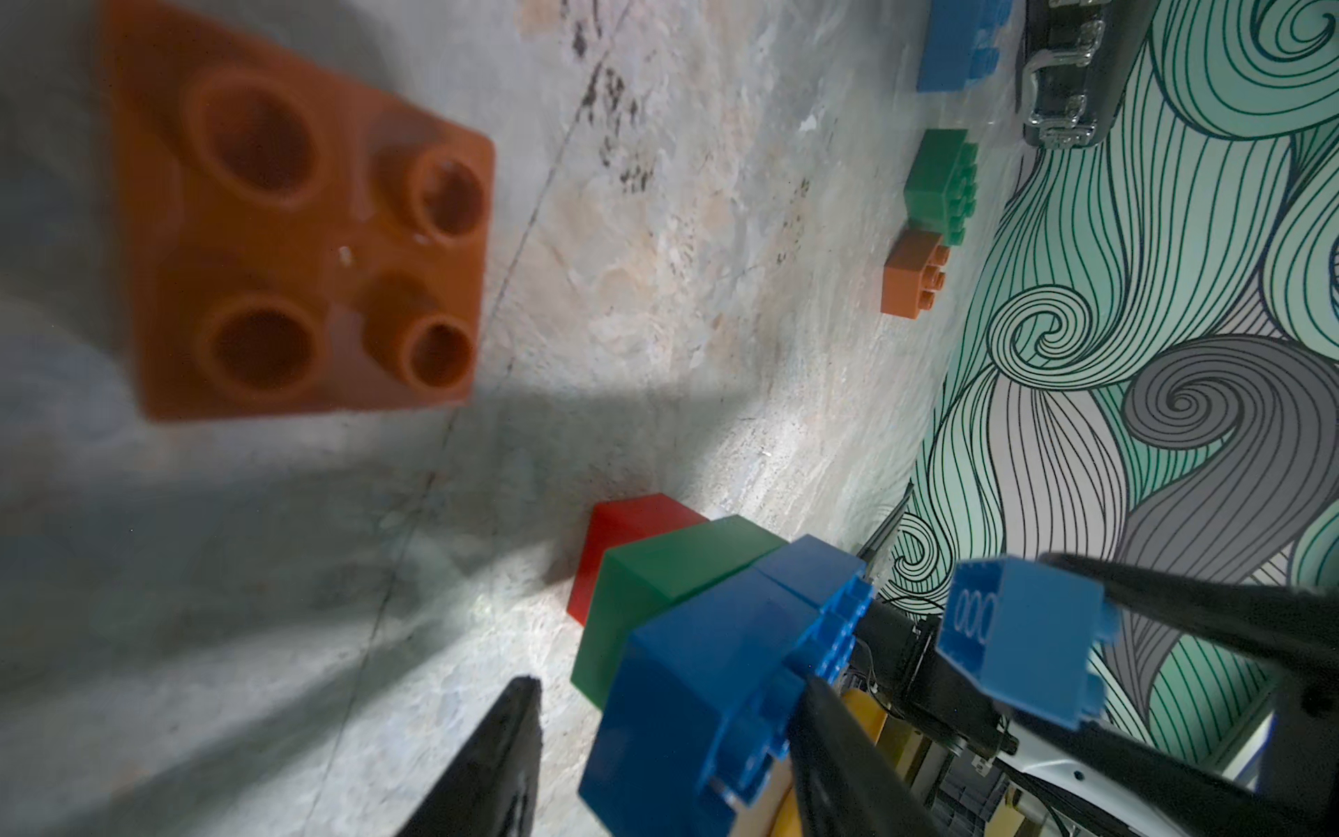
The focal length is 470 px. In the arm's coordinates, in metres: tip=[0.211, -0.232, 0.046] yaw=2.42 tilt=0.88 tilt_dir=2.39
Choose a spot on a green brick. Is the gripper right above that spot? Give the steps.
Green brick: pixel (941, 181)
Going straight down, the gripper lands at: (608, 648)
Gap right in the picture ~ 0.249 m
Gap up in the picture ~ 0.080 m
Picture right, in the arm's axes = (cos(yaw), sin(yaw)) = (cos(2.42), sin(2.42)) = (-0.751, 0.661)
Picture up, in the arm's axes = (-sin(yaw), cos(yaw)) = (-0.661, -0.751)
Move = gap right * picture right + gap up * picture up = 0.249 * (-0.751, 0.661) + 0.080 * (-0.661, -0.751) = (-0.240, 0.105) m
New position = tip + move = (0.211, -0.232) + (-0.240, 0.105) = (-0.029, -0.127) m
Distance to move = sqrt((-0.240)**2 + 0.105**2) = 0.262 m
Lined up (within 0.02 m)? 0.262 >= 0.02, so no
